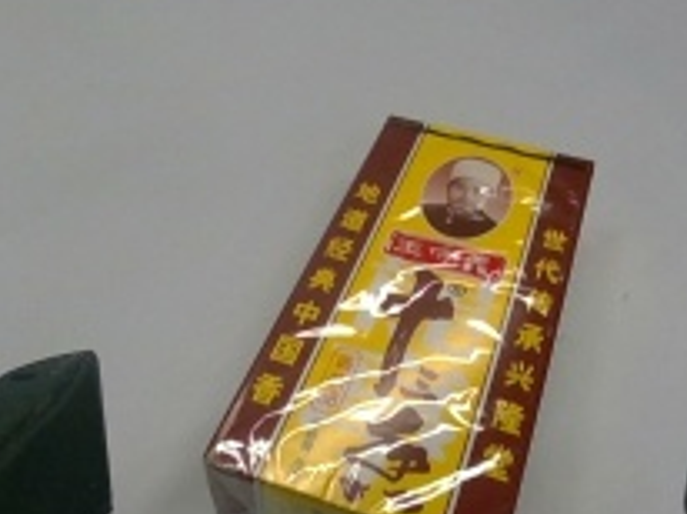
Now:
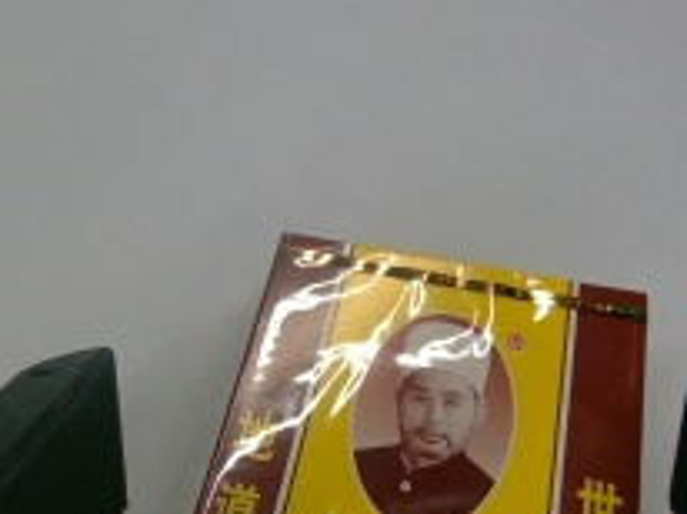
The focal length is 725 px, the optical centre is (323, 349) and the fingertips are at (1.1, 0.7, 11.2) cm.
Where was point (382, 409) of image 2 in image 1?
[438, 190]
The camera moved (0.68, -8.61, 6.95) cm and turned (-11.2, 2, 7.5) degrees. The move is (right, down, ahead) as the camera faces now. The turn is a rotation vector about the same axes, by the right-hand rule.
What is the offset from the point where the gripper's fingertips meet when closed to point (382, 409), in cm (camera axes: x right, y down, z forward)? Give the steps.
In image 1: (438, 190)
Lens distortion: small
Without the rotation = (438, 190) rotated by (11.2, -2, -7.5) degrees = (386, 21)
Shift in y = 21 - 409 = -388 px
Pixels from centre = 21 - 349 = -328 px
Depth = (focal length × move down - pixels from centre × move ahead) / shift = (725 × (-8.61) - (-328) × 6.95) / (-388) = (-6242.25 - (-2279.6)) / (-388) = -3962.65 / (-388) = 10.2 cm
Right of the camera = (x - centre x) × depth / focal length = (382 - 323) × 10.2 / 725 = 0.8 cm
Down from the camera = (y - centre y) × depth / focal length = (409 - 349) × 10.2 / 725 = 0.8 cm
From the fingertips = (right, down, depth) - fingertips = (0.8, 0.8, 10.2) - (1.1, 0.7, 11.2) = (-0.3, 0.1, -1.0) cm
If I closed now, would that point be between the fingertips? yes
